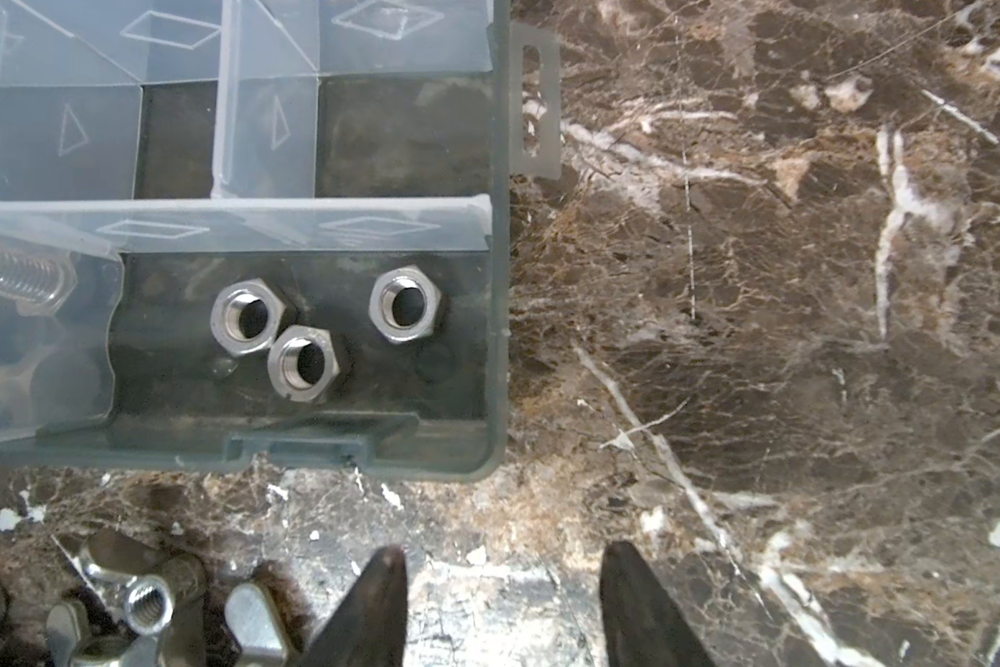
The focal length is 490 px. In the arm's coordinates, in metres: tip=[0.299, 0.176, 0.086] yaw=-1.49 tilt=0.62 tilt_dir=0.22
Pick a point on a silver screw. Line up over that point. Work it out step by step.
Silver screw: pixel (29, 279)
Spot straight below the gripper: (521, 481)
Error right in the image ~ -0.148 m
Error up in the image ~ 0.062 m
Image right, in the arm's axes = (cos(yaw), sin(yaw)) = (cos(-1.49), sin(-1.49)) = (0.081, -0.997)
Image up, in the arm's axes = (-sin(yaw), cos(yaw)) = (0.997, 0.081)
Move = error right * image right + error up * image up = -0.148 * (0.081, -0.997) + 0.062 * (0.997, 0.081) = (0.050, 0.153) m
Target = tip + move = (0.299, 0.176) + (0.050, 0.153) = (0.349, 0.329) m
Length of the move = sqrt(0.050**2 + 0.153**2) = 0.161 m
Lined up before moving (within 0.02 m)? 0.161 >= 0.02, so no
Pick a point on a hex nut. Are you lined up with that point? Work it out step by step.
Hex nut: pixel (245, 297)
Spot straight below the gripper: (521, 481)
Error right in the image ~ -0.096 m
Error up in the image ~ 0.060 m
Image right, in the arm's axes = (cos(yaw), sin(yaw)) = (cos(-1.49), sin(-1.49)) = (0.081, -0.997)
Image up, in the arm's axes = (-sin(yaw), cos(yaw)) = (0.997, 0.081)
Move = error right * image right + error up * image up = -0.096 * (0.081, -0.997) + 0.060 * (0.997, 0.081) = (0.052, 0.101) m
Target = tip + move = (0.299, 0.176) + (0.052, 0.101) = (0.351, 0.277) m
Length of the move = sqrt(0.052**2 + 0.101**2) = 0.114 m
Lined up (within 0.02 m)? 0.114 >= 0.02, so no
